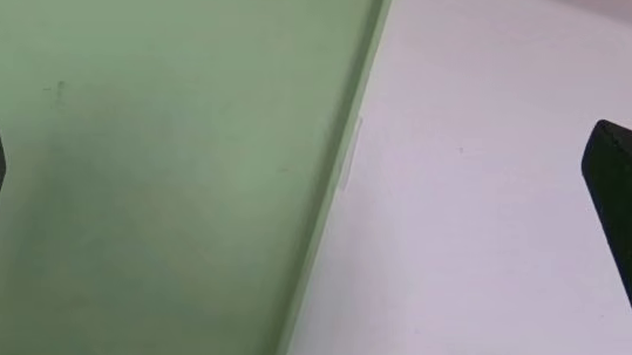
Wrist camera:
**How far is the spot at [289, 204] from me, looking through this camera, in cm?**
Maybe 27.5 cm.

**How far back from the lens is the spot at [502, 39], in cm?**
Close to 31.6 cm.

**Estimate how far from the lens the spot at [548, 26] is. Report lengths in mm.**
Approximately 321 mm.

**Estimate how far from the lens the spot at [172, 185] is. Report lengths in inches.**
Around 10.7 in.

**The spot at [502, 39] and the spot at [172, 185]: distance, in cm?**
They're about 14.6 cm apart.

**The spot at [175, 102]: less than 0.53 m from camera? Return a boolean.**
True

